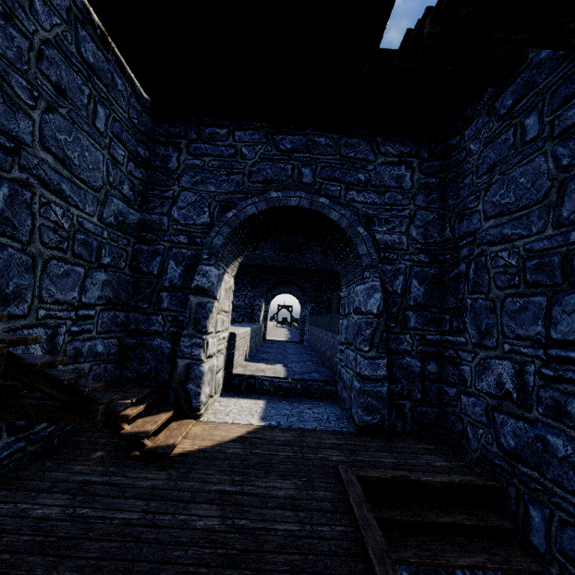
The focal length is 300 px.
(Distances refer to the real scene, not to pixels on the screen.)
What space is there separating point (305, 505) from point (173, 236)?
15.8 ft

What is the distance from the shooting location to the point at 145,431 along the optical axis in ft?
13.1

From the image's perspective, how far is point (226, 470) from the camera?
3.75 meters

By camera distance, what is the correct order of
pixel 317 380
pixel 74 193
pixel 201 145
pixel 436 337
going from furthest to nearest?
pixel 317 380, pixel 201 145, pixel 436 337, pixel 74 193

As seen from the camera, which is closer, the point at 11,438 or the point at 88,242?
the point at 11,438

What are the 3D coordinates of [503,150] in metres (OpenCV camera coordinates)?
(3.20, -2.04, 4.34)

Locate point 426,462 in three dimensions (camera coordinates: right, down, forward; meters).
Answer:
(2.02, 2.55, 4.32)

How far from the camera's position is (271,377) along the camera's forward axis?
24.4 feet

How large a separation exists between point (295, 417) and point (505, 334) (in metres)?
3.93

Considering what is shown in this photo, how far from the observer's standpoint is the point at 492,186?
4.53 meters

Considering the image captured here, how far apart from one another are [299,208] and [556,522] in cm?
551

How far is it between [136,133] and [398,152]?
5.05 m

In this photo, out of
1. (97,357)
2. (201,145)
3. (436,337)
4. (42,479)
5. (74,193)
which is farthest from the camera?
(201,145)

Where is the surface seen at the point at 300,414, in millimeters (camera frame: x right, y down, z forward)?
(273, 2623, 6138)

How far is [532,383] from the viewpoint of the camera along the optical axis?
3569mm

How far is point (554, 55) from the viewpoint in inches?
141

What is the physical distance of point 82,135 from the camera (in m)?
4.07

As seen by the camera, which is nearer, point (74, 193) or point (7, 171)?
point (7, 171)

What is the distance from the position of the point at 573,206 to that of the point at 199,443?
561 centimetres

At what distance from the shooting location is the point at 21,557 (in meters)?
2.28

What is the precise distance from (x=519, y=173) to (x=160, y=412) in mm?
6312

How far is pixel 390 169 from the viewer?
5907mm

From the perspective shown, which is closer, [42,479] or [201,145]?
[42,479]
